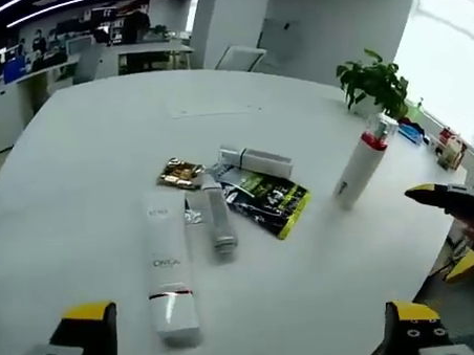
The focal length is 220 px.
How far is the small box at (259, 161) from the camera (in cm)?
35.6
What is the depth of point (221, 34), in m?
2.107
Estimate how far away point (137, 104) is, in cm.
51.5
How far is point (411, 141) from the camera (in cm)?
91.8
